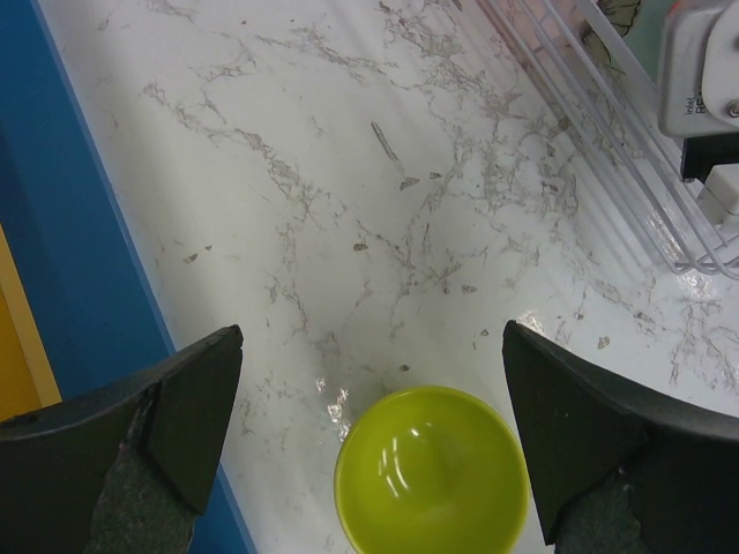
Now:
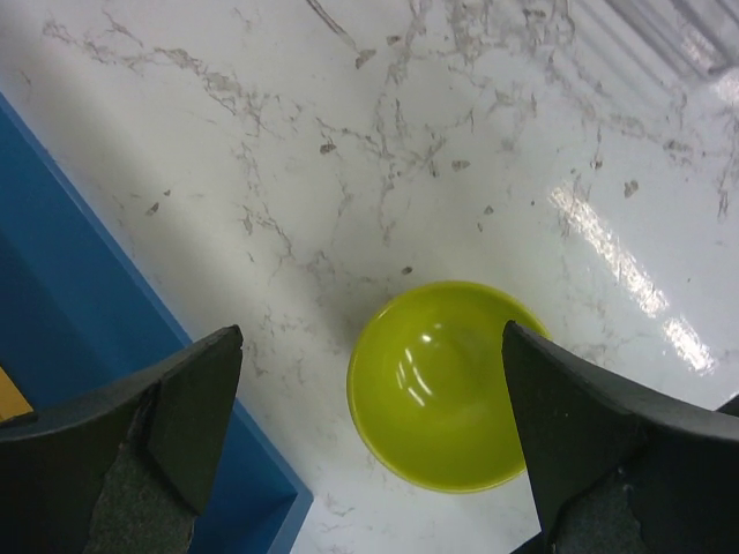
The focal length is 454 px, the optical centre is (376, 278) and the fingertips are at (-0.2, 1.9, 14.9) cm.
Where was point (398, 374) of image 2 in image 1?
[380, 461]
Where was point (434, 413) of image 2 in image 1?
[405, 506]
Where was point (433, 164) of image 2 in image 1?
[446, 283]
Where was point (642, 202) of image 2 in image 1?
[611, 356]
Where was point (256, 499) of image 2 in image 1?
out of view
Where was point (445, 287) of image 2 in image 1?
[436, 391]
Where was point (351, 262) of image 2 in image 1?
[357, 349]
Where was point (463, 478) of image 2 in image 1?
out of view
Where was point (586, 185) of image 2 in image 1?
[567, 331]
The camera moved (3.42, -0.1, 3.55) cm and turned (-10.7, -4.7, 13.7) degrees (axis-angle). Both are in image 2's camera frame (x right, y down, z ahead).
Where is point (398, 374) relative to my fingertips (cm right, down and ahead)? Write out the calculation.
In image 1: (380, 461)
Lens distortion: small
Without the rotation = (380, 461) rotated by (10.7, 4.7, -13.7) degrees = (447, 360)
Shift in x = 447 - 398 = 49 px
Pixels from centre = 447 - 376 = 71 px
Depth = (focal length × move right - pixels from centre × move ahead) / shift = (454 × 3.42 - 71 × 3.55) / 49 = (1552.68 - 252.05) / 49 = 1300.63 / 49 = 26.5 cm
Right of the camera = (x - centre x) × depth / focal length = (398 - 376) × 26.5 / 454 = 1.3 cm
Down from the camera = (y - centre y) × depth / focal length = (374 - 278) × 26.5 / 454 = 5.6 cm
Offset = (right, down, depth) - fingertips = (1.3, 5.6, 26.5) - (-0.2, 1.9, 14.9) = (1.5, 3.7, 11.6) cm
Would the fingertips close on that exact spot? no
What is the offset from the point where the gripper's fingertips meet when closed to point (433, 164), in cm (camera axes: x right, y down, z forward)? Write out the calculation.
In image 1: (446, 283)
Lens distortion: small
Without the rotation = (446, 283) rotated by (10.7, 4.7, -13.7) degrees = (475, 175)
Shift in x = 475 - 433 = 42 px
Pixels from centre = 475 - 376 = 99 px
Depth = (focal length × move right - pixels from centre × move ahead) / shift = (454 × 3.42 - 99 × 3.55) / 42 = (1552.68 - 351.45) / 42 = 1201.23 / 42 = 28.6 cm
Right of the camera = (x - centre x) × depth / focal length = (433 - 376) × 28.6 / 454 = 3.6 cm
Down from the camera = (y - centre y) × depth / focal length = (164 - 278) × 28.6 / 454 = -7.2 cm
Offset = (right, down, depth) - fingertips = (3.6, -7.2, 28.6) - (-0.2, 1.9, 14.9) = (3.8, -9.1, 13.7) cm
Would the fingertips close on that exact spot? no
